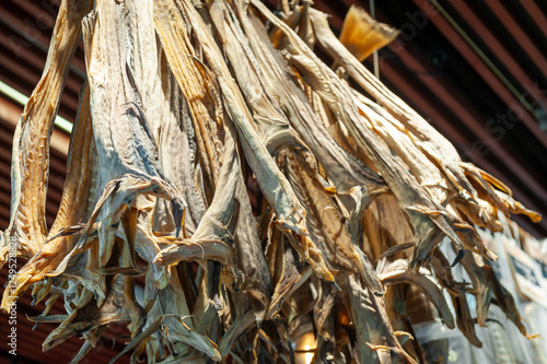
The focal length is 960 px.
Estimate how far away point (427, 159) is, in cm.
117.0
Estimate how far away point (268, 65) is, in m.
1.166
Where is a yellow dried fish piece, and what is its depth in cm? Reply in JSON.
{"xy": [364, 33], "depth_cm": 140.7}
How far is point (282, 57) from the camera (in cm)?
122.1
